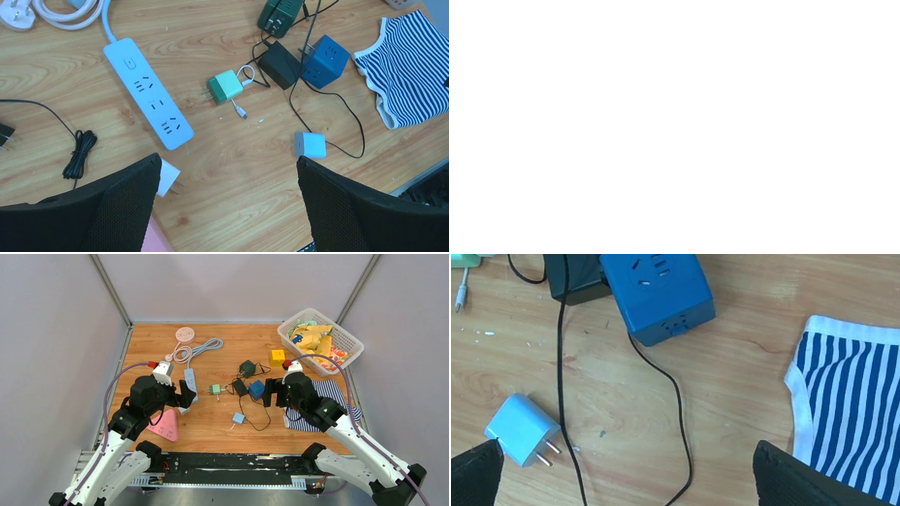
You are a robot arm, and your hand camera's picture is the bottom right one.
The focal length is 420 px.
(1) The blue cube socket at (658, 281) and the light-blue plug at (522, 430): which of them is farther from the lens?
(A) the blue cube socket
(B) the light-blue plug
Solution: (B) the light-blue plug
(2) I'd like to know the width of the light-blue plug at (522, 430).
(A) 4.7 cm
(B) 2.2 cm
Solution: (A) 4.7 cm
